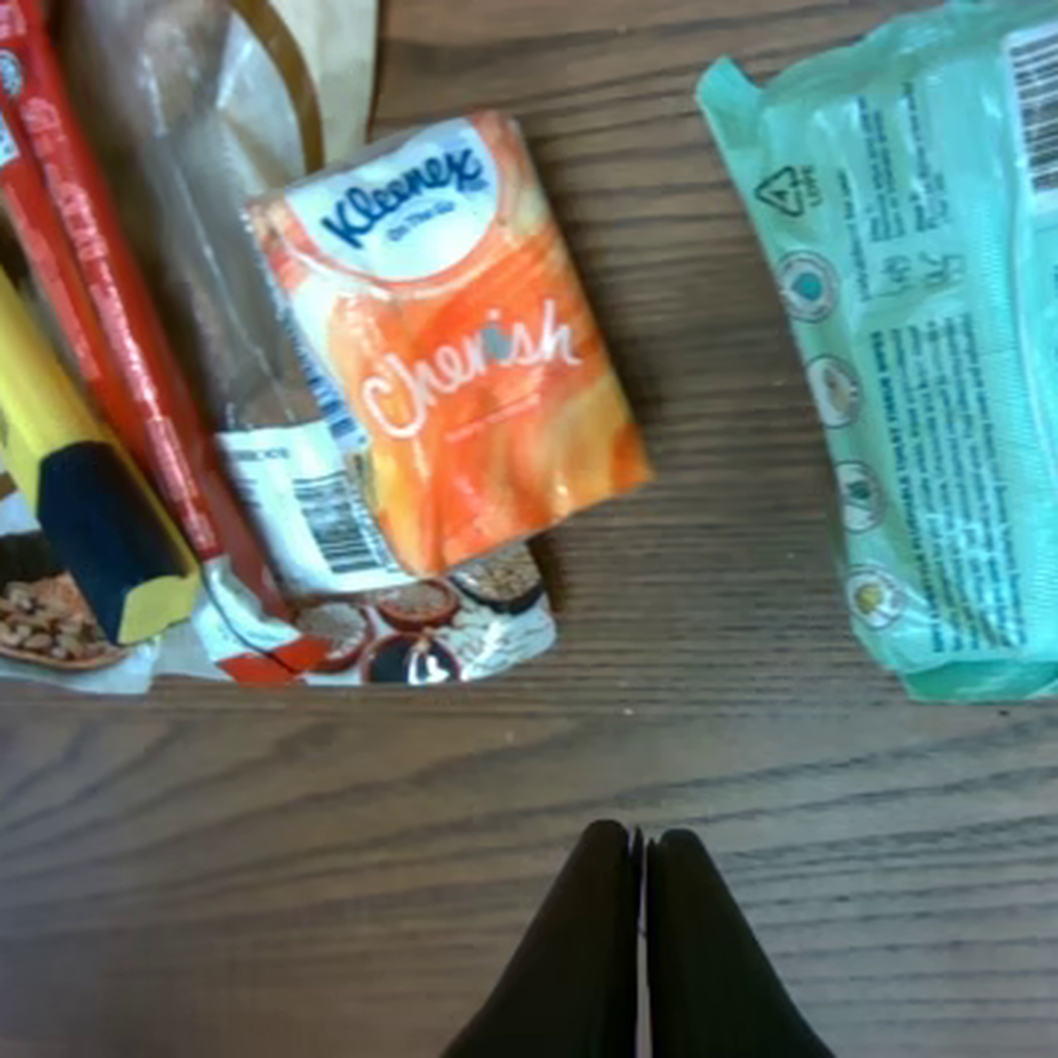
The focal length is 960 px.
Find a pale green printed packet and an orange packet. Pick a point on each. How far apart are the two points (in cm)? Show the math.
Pale green printed packet: pixel (950, 151), depth ~ 15.8 cm
Orange packet: pixel (409, 239), depth ~ 16.6 cm
Offset in the image plane ~ 9.3 cm
Depth offset = 16.6 - 15.8 = 0.8 cm
Straight-line distance = sqrt(offset in the image plane**2 + depth offset**2) = sqrt(9.3**2 + 0.8**2) = 9.3 cm
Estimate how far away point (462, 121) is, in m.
0.17
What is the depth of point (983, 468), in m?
0.17
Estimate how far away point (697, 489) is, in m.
0.21
